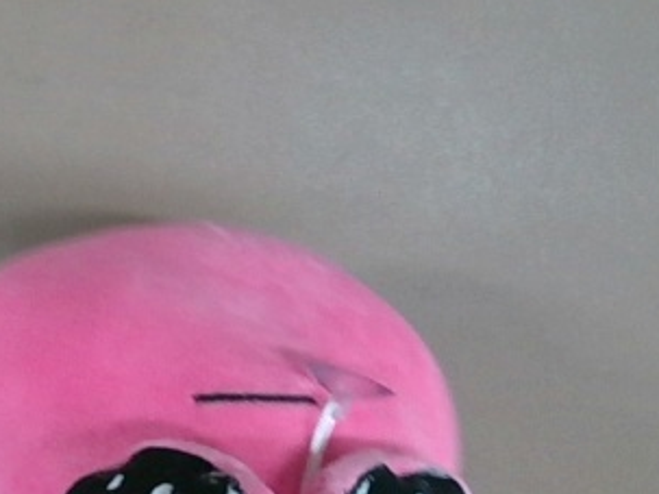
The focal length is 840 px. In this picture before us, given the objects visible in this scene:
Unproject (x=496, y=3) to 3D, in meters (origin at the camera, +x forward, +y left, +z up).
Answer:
(0.404, -0.075, 0.111)

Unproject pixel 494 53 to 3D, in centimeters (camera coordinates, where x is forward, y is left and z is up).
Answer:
(40.6, -7.5, 8.9)

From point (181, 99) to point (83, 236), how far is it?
0.08 m

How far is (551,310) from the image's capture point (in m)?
0.42

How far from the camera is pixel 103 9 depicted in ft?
1.27

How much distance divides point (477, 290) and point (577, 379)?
0.07 metres

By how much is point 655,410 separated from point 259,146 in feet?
0.78

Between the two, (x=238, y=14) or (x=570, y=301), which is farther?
(x=570, y=301)

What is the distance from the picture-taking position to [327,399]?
0.30 metres

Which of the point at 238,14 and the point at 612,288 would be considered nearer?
the point at 238,14

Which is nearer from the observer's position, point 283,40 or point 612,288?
point 283,40

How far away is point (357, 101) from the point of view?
403 millimetres

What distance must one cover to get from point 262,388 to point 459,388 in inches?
6.65

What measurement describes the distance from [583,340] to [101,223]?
243mm

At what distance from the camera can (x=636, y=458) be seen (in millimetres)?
436

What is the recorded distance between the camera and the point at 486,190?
413 millimetres

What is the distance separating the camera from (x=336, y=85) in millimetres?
401

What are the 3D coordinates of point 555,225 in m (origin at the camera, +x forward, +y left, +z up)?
(0.418, -0.107, 0.010)

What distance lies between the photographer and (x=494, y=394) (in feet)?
1.40

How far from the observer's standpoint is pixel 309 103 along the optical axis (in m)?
0.40

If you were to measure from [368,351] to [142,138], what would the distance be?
0.497ft
